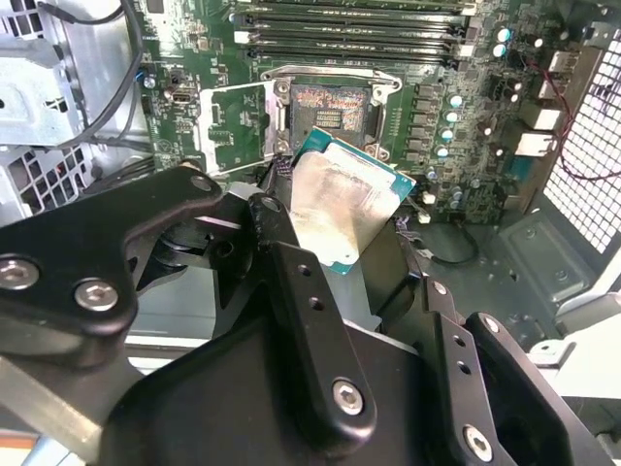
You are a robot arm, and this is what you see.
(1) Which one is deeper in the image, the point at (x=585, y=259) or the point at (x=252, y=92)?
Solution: the point at (x=252, y=92)
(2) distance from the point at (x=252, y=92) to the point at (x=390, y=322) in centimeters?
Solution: 22.3 cm
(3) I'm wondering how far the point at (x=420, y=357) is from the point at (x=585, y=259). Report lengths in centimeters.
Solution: 20.9 cm
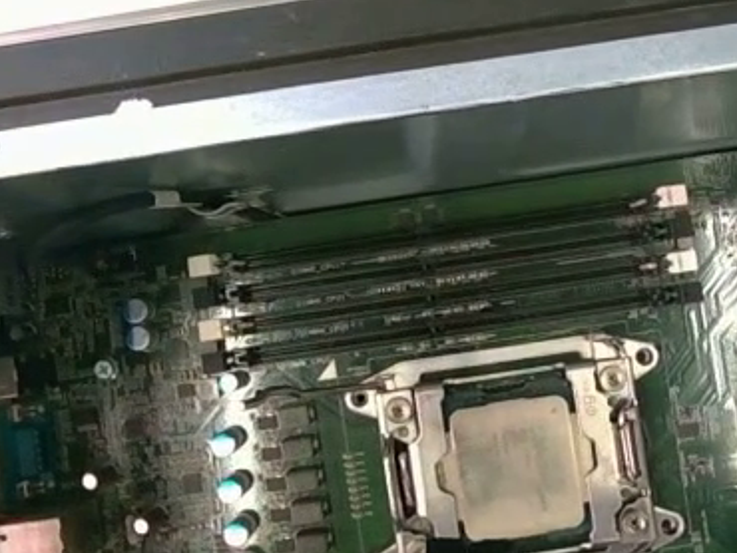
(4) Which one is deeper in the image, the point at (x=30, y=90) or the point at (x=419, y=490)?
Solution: the point at (x=419, y=490)
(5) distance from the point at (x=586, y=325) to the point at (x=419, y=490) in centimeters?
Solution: 7.6 cm
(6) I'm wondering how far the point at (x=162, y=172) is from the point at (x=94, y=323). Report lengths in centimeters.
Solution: 8.8 cm
